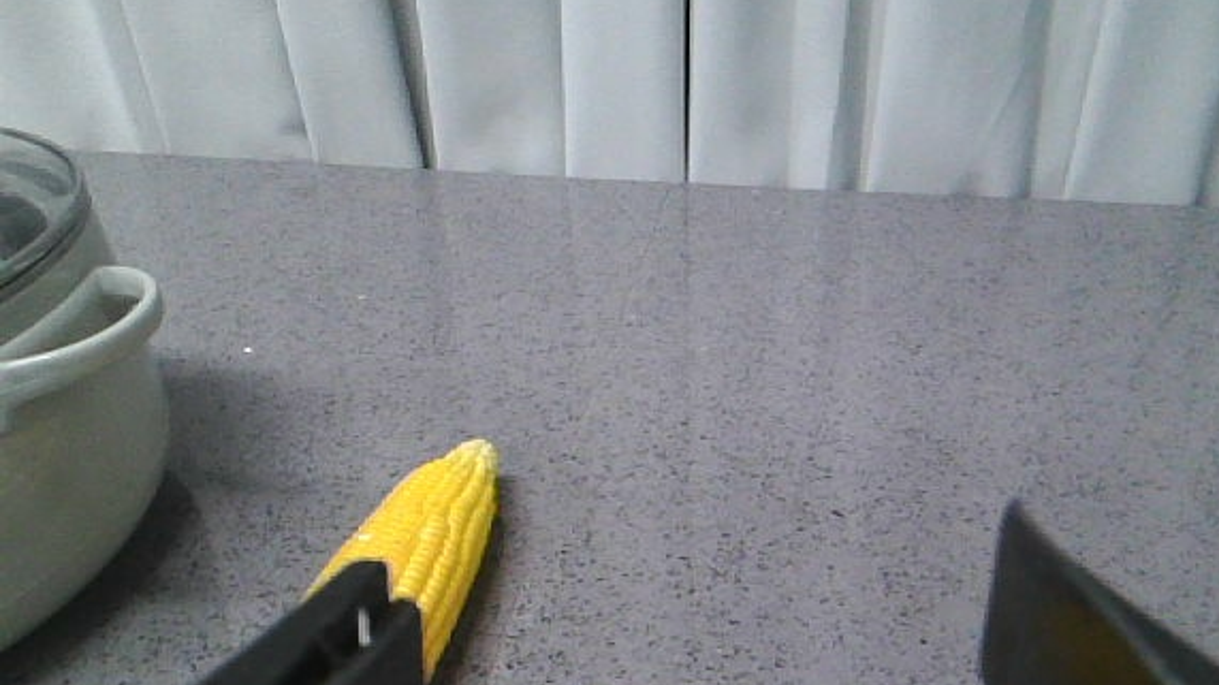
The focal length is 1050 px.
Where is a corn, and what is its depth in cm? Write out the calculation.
Pixel: (430, 540)
Edges: (379, 506), (479, 576)
Size in pixels = √((479 − 379)² + (576 − 506)²) = 122 px
Physical size ≈ 4.5 cm
Depth = focal length × physical size / size in pixels = 1050 × 4.5 / 122 = 38.7 cm
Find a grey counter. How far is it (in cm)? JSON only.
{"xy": [855, 361], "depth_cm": 56.3}
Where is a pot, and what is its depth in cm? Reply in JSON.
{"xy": [65, 451], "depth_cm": 36.4}
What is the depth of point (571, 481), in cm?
47.4
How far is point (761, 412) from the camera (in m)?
0.52
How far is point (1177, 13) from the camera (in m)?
0.68
